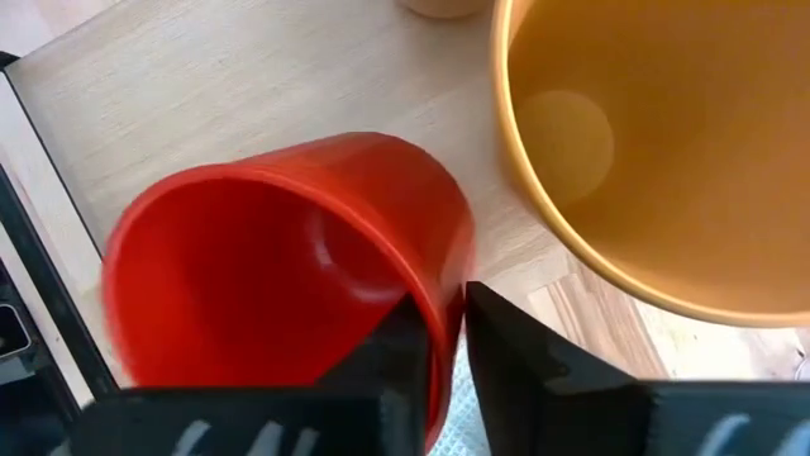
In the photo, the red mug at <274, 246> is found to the left of the gripper.
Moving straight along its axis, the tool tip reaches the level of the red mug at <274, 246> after 3.5 centimetres.
